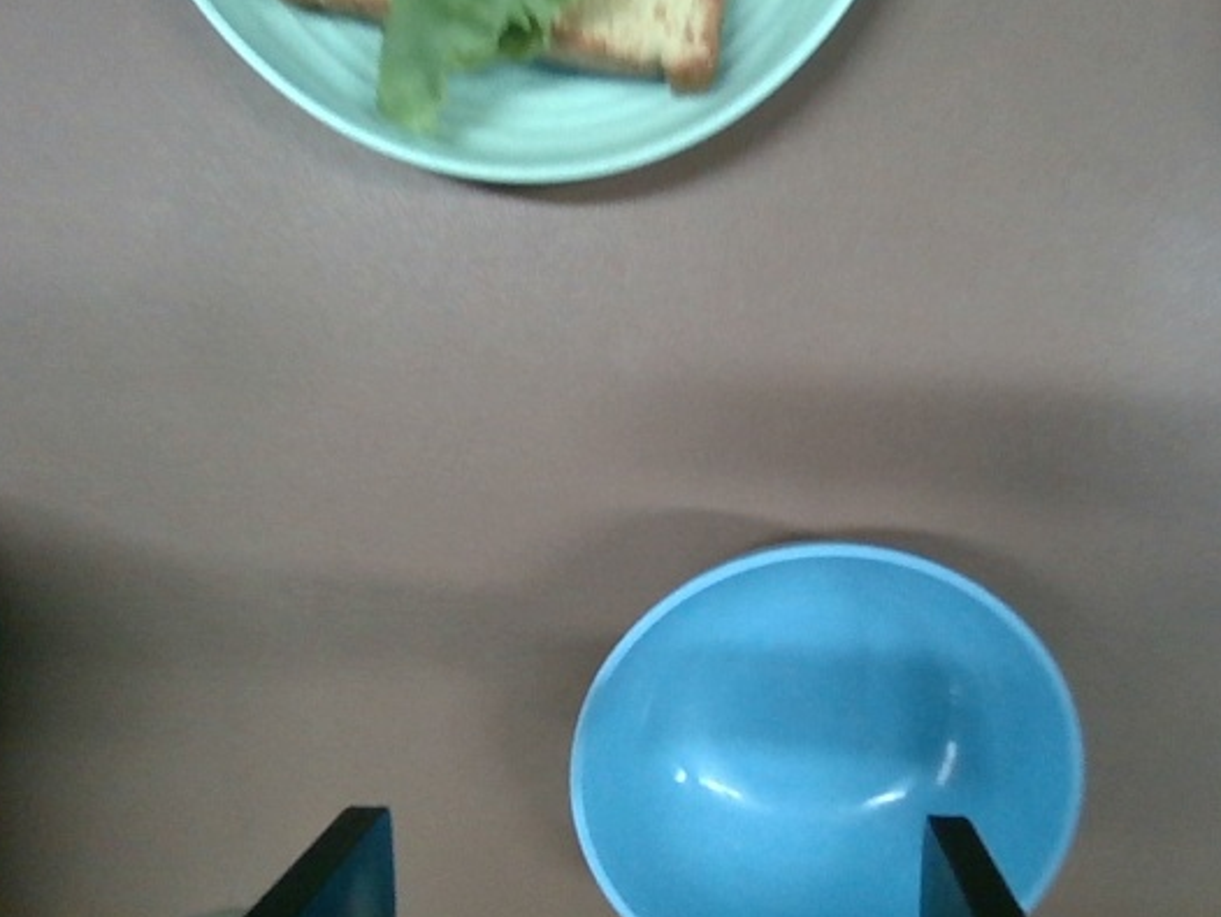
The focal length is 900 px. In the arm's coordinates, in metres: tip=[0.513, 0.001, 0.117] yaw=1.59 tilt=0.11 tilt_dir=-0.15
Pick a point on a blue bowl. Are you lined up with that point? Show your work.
Blue bowl: pixel (818, 697)
Where the gripper would land: (688, 655)
Offset right in the picture ≈ 0.041 m
Offset up in the picture ≈ -0.018 m
Picture right, in the arm's axes = (cos(yaw), sin(yaw)) = (cos(1.59), sin(1.59)) = (-0.019, 1.000)
Picture up, in the arm's axes = (-sin(yaw), cos(yaw)) = (-1.000, -0.019)
Move = offset right × picture right + offset up × picture up = 0.041 × (-0.019, 1.000) + (-0.018) × (-1.000, -0.019) = (0.017, 0.041) m
New position = tip + move = (0.513, 0.001) + (0.017, 0.041) = (0.530, 0.042) m
Distance to move = √(0.017² + 0.041²) = 0.044 m
Lined up (within 0.02 m)? 0.044 ≥ 0.02, so no
